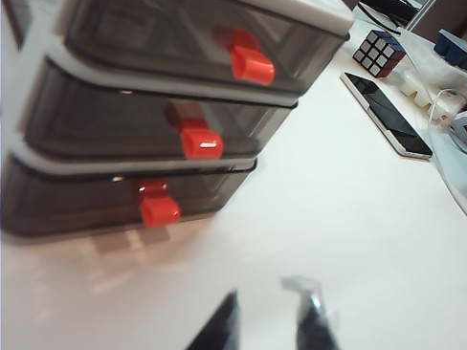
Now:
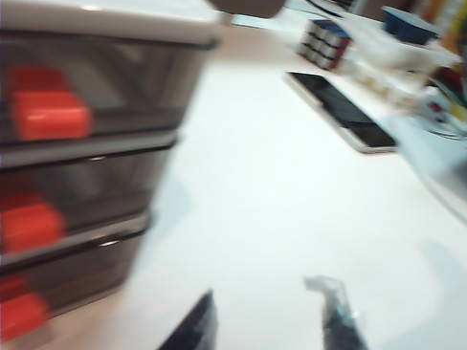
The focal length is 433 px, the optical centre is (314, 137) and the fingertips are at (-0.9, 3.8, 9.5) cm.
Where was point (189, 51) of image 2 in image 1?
[328, 38]
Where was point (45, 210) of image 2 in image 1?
[215, 135]
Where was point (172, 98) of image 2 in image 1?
[305, 70]
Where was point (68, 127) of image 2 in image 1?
[261, 76]
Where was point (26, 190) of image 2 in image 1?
[197, 116]
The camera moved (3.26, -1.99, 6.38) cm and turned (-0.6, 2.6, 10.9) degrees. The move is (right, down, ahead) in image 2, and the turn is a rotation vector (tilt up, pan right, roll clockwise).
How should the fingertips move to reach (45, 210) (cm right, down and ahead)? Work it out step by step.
In image 1: (215, 135)
Lens distortion: small
Corrected for the turn = (215, 135) rotated by (0.6, -2.6, -10.9) degrees = (195, 151)
Parallax in x = 195 − 45 = 150 px
Pixels from centre = 195 − 314 = -119 px
Depth = (focal length × move right − pixels from centre × move ahead) / parallax = (433 × 3.26 − (-119) × 6.38) / 150 = (1411.58 − (-759.22)) / 150 = 2170.8 / 150 = 14.5 cm
Right of the camera = (x − centre x) × depth / focal length = (45 − 314) × 14.5 / 433 = -9.0 cm
Down from the camera = (y − centre y) × depth / focal length = (210 − 137) × 14.5 / 433 = 2.4 cm
From the fingertips = (right, down, depth) − fingertips = (-9.0, 2.4, 14.5) − (-0.9, 3.8, 9.5) = (-8.1, -1.4, 5.0) cm
Between the fingers? no
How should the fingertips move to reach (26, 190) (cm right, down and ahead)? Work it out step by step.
In image 1: (197, 116)
Lens distortion: small
Corrected for the turn = (197, 116) rotated by (0.6, -2.6, -10.9) degrees = (173, 136)
Parallax in x = 173 − 26 = 147 px
Pixels from centre = 173 − 314 = -141 px
Depth = (focal length × move right − pixels from centre × move ahead) / parallax = (433 × 3.26 − (-141) × 6.38) / 147 = (1411.58 − (-899.58)) / 147 = 2311.16 / 147 = 15.7 cm
Right of the camera = (x − centre x) × depth / focal length = (26 − 314) × 15.7 / 433 = -10.4 cm
Down from the camera = (y − centre y) × depth / focal length = (190 − 137) × 15.7 / 433 = 1.9 cm
From the fingertips = (right, down, depth) − fingertips = (-10.4, 1.9, 15.7) − (-0.9, 3.8, 9.5) = (-9.5, -1.9, 6.2) cm
Between the fingers? no
